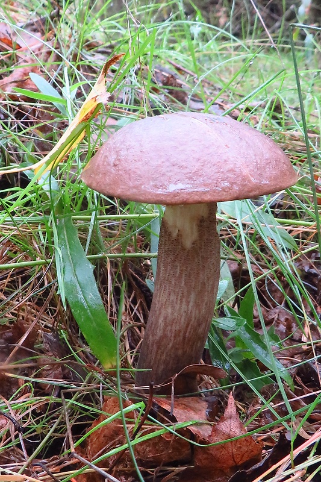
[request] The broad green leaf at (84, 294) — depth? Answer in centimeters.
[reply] 29.8
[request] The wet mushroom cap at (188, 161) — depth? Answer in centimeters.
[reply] 24.3
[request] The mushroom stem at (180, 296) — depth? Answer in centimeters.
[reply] 29.5
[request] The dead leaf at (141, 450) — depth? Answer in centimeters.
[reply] 26.8
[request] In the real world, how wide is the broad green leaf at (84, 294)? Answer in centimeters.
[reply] 1.6
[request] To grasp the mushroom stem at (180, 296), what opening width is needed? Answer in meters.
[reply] 0.030
